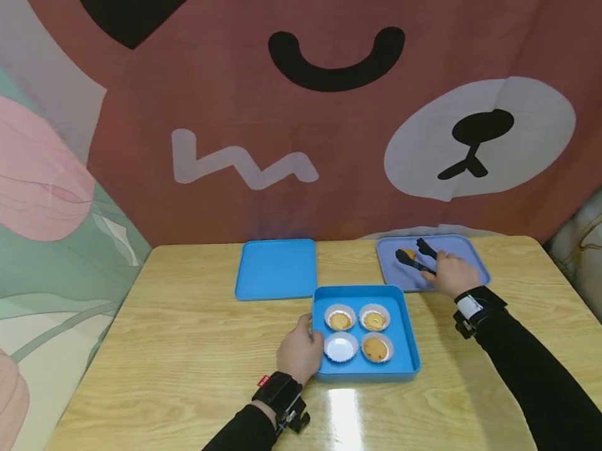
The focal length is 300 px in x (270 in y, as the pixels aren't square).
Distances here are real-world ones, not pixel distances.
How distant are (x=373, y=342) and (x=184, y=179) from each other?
519mm

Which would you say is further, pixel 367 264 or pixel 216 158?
pixel 367 264

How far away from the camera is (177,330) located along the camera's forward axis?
624 millimetres

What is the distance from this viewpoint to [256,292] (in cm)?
67.1

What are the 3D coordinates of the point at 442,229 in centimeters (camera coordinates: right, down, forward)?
(35.7, 1.1, 72.5)

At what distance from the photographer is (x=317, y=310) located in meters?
0.610

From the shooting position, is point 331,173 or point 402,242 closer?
point 331,173

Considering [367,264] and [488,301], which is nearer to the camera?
[488,301]

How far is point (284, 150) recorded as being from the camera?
0.541 m

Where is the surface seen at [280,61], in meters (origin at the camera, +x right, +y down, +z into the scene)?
(-0.028, -0.256, 0.418)

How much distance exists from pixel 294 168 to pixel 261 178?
0.073 m

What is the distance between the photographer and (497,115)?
48.4 cm

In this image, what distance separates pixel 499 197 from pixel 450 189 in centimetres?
12.3

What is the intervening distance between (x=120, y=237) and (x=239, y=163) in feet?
1.124

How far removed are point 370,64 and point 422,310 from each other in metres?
0.516

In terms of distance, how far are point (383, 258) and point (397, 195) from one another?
0.182 metres

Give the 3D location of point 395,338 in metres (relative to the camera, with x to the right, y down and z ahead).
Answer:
(0.184, 0.244, 0.563)

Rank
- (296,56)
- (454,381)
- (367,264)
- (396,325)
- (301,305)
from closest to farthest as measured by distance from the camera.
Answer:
1. (296,56)
2. (454,381)
3. (396,325)
4. (301,305)
5. (367,264)

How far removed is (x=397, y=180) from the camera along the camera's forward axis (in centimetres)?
59.2

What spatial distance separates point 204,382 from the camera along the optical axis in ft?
1.795

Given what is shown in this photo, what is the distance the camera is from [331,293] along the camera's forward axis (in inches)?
24.28

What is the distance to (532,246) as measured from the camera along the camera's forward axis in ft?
2.336

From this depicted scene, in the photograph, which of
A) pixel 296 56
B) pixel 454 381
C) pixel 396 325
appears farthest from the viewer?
pixel 396 325
